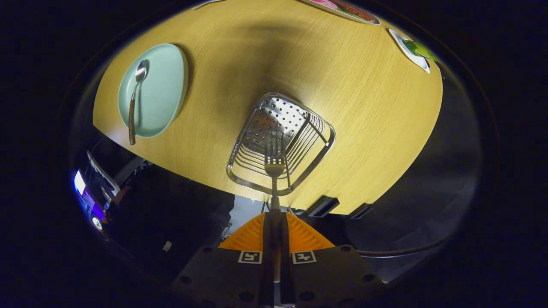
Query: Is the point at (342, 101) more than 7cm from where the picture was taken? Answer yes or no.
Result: yes
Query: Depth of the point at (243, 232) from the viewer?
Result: 9.5cm
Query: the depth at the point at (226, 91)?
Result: 17.1cm
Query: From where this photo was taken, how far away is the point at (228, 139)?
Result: 21.2cm
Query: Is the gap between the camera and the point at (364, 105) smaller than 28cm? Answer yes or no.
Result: yes
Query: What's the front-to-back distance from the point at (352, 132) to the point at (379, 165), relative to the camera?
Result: 4.5cm
